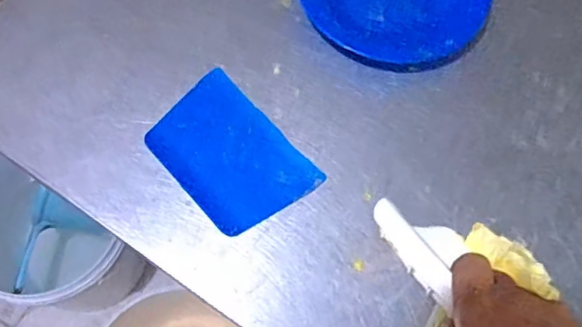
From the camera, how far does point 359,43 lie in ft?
1.600

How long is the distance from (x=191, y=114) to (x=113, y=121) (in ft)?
0.209

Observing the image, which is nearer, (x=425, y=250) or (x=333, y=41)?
(x=425, y=250)

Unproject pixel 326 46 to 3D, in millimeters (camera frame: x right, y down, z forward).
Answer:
(29, -103, 490)

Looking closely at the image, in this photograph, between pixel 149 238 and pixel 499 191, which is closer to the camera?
pixel 149 238

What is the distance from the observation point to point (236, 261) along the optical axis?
0.415 metres

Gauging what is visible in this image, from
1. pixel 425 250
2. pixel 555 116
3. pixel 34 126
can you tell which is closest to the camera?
pixel 425 250

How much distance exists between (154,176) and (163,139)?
0.033 m

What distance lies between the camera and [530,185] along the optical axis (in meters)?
0.455

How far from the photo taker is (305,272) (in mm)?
419

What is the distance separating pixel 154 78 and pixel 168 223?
127 millimetres

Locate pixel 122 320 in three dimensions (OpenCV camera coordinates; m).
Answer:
(-0.344, 0.318, 1.096)

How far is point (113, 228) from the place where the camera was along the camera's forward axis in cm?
40.9

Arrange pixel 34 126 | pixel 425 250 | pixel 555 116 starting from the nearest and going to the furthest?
1. pixel 425 250
2. pixel 34 126
3. pixel 555 116

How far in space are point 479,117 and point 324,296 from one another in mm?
196

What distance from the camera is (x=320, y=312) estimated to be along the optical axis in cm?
40.9

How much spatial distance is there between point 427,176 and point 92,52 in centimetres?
29.8

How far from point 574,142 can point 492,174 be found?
73 mm

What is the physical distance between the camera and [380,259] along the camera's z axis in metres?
0.426

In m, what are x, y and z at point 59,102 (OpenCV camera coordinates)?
(-0.191, -0.050, 0.437)

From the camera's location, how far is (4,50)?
1.513 feet

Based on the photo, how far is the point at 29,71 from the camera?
447 mm

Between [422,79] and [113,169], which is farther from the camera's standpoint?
[422,79]
